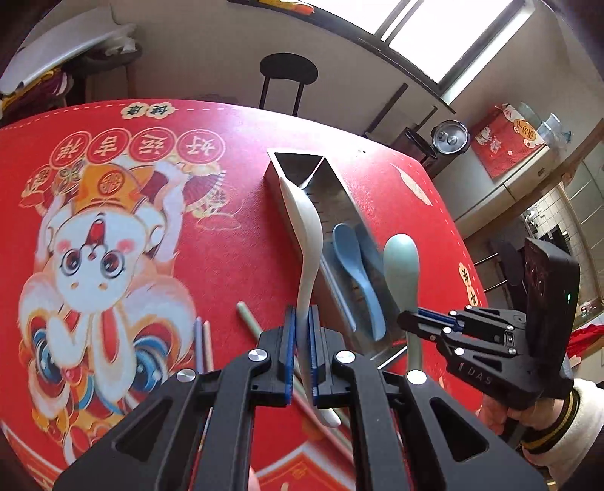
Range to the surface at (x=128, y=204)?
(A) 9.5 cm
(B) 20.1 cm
(B) 20.1 cm
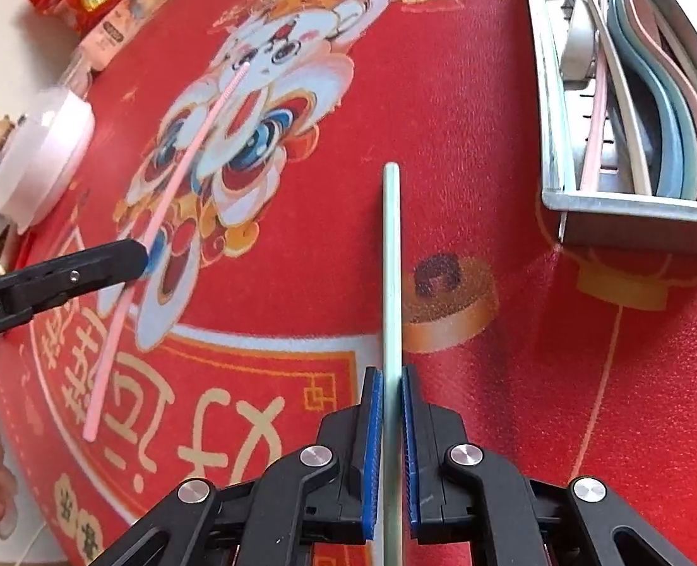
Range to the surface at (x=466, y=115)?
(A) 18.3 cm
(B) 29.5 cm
(A) 18.3 cm
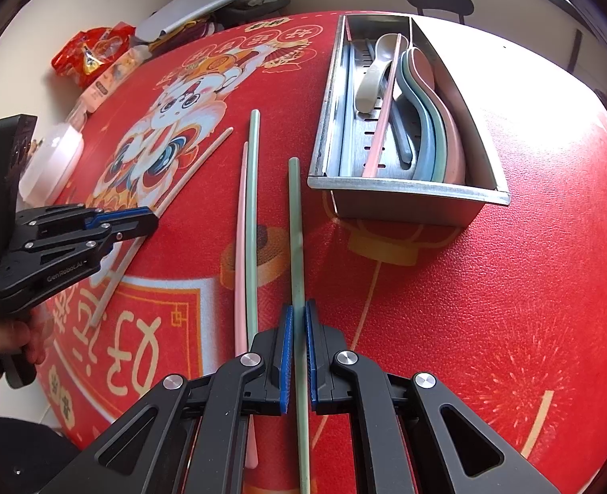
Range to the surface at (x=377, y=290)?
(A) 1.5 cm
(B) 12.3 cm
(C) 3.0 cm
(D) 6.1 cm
(B) 12.3 cm
